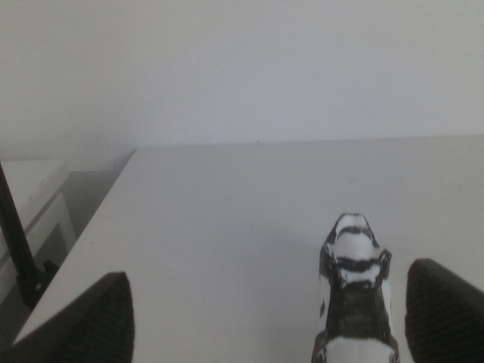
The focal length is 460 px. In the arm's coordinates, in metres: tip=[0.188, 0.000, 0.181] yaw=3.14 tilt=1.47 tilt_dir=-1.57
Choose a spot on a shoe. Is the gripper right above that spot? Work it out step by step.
Shoe: pixel (354, 292)
Spot straight below the gripper: below the picture
Error right in the picture ≈ 0.056 m
Error up in the picture ≈ 0.133 m
Picture right, in the arm's axes = (cos(yaw), sin(yaw)) = (cos(3.14), sin(3.14)) = (-1.000, 0.002)
Picture up, in the arm's axes = (-sin(yaw), cos(yaw)) = (-0.002, -1.000)
Move = error right × picture right + error up × picture up = 0.056 × (-1.000, 0.002) + 0.133 × (-0.002, -1.000) = (-0.056, -0.133) m
Goal = tip + move = (0.188, 0.000) + (-0.056, -0.133) = (0.132, -0.133) m
Distance to move = √((-0.056)² + (-0.133)²) = 0.144 m
Lined up (within 0.02 m)? 0.144 ≥ 0.02, so no
